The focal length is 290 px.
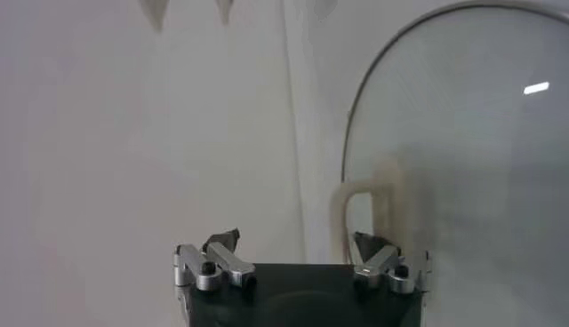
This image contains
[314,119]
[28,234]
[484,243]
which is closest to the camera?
[484,243]

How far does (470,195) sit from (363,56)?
17.0 centimetres

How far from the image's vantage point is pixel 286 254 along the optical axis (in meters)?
0.584

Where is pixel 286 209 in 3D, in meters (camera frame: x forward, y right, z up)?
(0.585, 0.004, -0.081)

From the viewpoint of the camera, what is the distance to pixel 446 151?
0.191 metres

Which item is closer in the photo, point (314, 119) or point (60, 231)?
point (314, 119)

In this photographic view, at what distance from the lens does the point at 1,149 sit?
521 millimetres

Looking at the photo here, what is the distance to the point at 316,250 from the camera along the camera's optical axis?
0.512 meters

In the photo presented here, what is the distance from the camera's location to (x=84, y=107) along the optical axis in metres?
0.541

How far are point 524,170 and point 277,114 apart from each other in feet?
1.560

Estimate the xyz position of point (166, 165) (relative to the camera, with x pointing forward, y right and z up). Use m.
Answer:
(0.558, -0.224, 0.005)

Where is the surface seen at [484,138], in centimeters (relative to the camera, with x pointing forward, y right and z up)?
(16.4, 11.3, 1.7)

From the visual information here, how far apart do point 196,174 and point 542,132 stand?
51.9cm

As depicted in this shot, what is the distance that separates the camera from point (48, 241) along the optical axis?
0.528 meters

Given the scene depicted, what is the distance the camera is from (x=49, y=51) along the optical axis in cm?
53.6

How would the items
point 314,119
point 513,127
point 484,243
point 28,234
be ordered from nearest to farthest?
1. point 513,127
2. point 484,243
3. point 314,119
4. point 28,234

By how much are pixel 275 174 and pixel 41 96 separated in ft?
1.487

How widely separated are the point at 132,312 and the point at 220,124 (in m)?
0.390

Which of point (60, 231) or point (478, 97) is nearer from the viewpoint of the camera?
point (478, 97)

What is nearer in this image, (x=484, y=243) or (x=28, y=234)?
(x=484, y=243)

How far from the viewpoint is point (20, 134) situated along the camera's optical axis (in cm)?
52.6

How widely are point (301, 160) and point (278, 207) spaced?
10.7cm

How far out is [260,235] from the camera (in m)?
0.578
